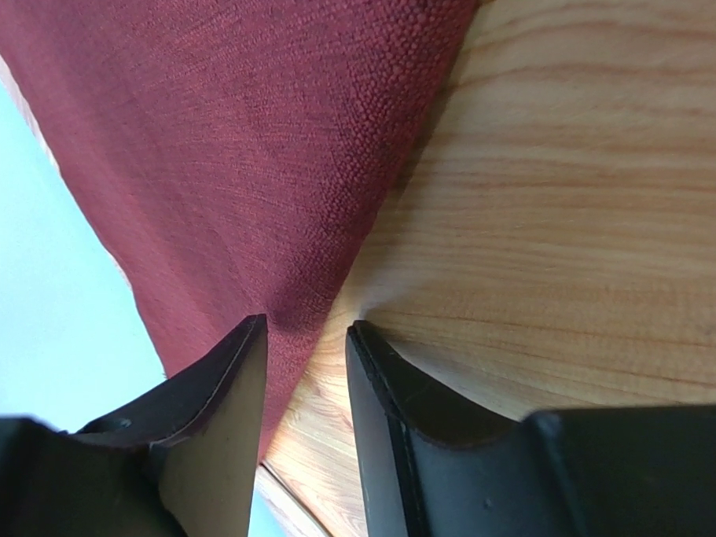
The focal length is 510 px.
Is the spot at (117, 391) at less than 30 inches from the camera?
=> yes
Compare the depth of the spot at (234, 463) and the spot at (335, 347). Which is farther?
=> spot at (335, 347)
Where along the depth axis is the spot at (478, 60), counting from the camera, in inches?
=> 2.9
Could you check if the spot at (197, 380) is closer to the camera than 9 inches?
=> yes
